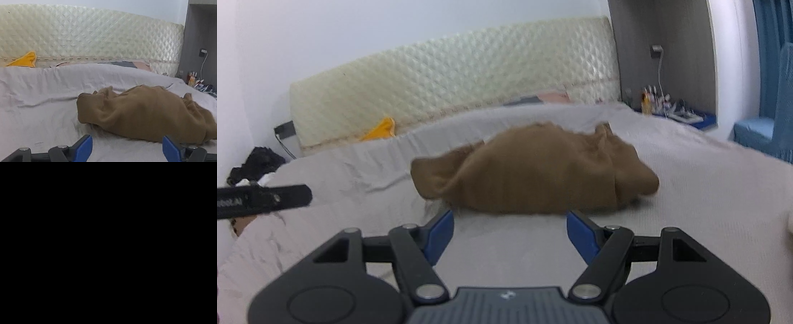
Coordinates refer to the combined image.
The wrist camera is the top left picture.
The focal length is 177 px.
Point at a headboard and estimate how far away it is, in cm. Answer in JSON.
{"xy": [72, 35], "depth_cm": 112.2}
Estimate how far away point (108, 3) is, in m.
1.236
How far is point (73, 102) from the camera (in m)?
0.816
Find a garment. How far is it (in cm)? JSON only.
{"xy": [147, 115], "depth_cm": 56.8}
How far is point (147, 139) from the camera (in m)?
0.609
